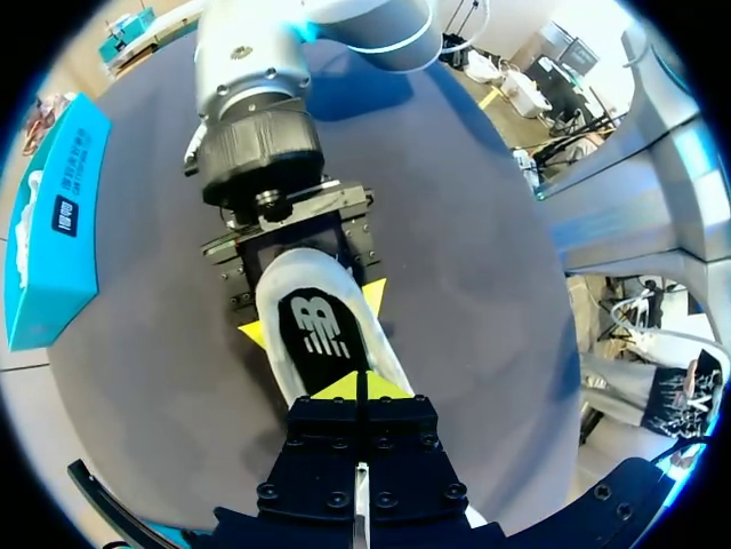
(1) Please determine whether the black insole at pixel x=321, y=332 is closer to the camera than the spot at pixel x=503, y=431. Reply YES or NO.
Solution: YES
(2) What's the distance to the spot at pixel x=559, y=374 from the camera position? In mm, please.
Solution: 265 mm
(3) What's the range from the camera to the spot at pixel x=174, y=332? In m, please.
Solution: 0.196 m
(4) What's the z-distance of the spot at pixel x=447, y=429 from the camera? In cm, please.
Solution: 23.0 cm
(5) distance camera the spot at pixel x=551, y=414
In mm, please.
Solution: 257 mm
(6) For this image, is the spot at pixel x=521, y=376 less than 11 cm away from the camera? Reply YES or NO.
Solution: NO
